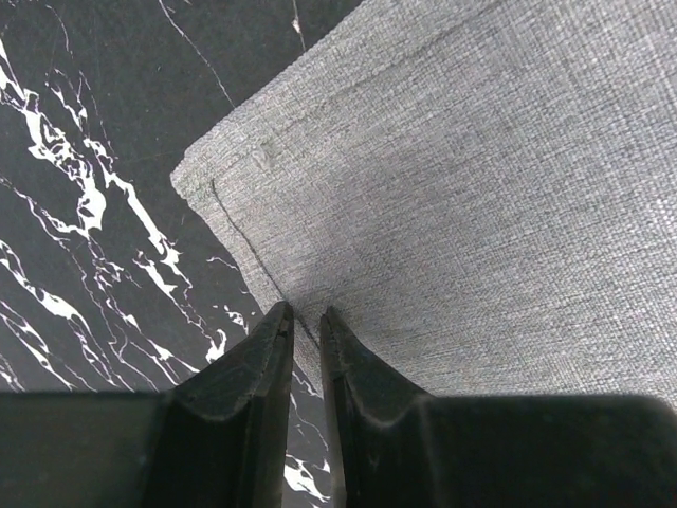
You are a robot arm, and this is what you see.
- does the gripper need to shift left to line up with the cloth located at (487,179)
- Nope.
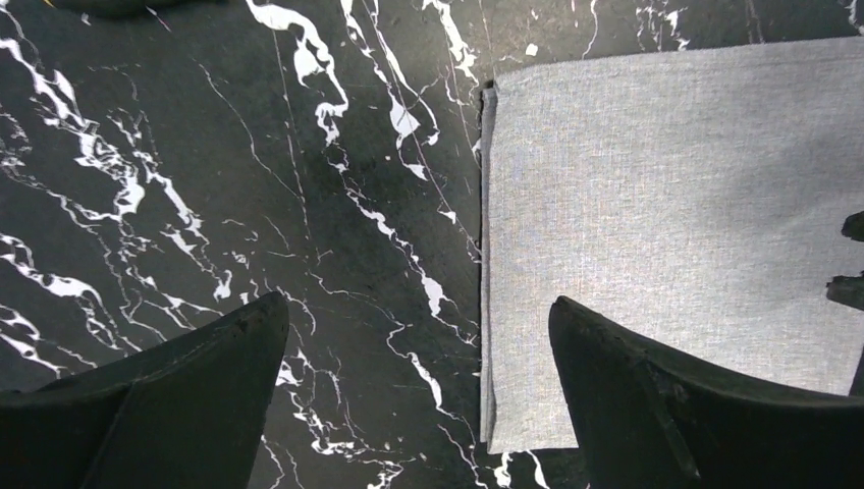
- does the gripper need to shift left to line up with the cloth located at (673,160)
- Nope.
